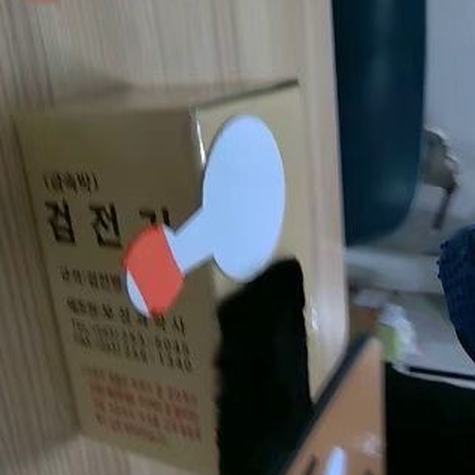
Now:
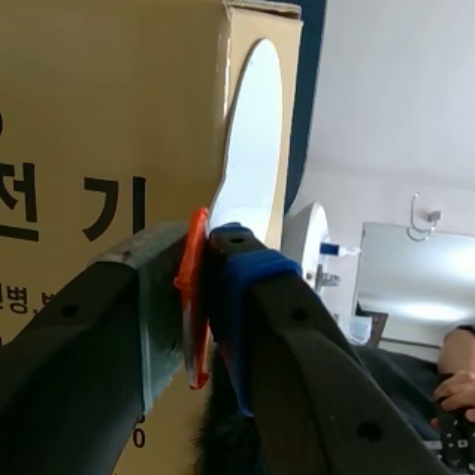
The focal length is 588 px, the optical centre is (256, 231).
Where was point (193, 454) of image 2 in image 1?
[212, 372]
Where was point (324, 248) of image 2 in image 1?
out of view
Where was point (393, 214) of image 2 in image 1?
out of view
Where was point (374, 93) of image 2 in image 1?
out of view
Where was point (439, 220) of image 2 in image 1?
out of view
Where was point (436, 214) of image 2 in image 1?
out of view
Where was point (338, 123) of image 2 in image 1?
out of view
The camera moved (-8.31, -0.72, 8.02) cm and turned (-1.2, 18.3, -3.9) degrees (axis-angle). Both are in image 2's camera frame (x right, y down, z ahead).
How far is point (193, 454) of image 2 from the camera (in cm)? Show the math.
In image 1: (212, 372)
Lens distortion: small
Without the rotation = (212, 372) rotated by (1.2, -18.3, 3.9) degrees = (2, 360)
Shift in x = 2 - 193 = -191 px
Pixels from centre = 2 - 256 = -254 px
Depth = (focal length * move right - pixels from centre * move ahead) / shift = (588 * (-8.31) - (-254) * 8.02) / (-191) = (-4886.28 - (-2037.08)) / (-191) = -2849.2 / (-191) = 14.9 cm
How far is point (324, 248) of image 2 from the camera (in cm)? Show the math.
In image 1: out of view, so can't triangulate
Depth by eye ~ 267.4 cm
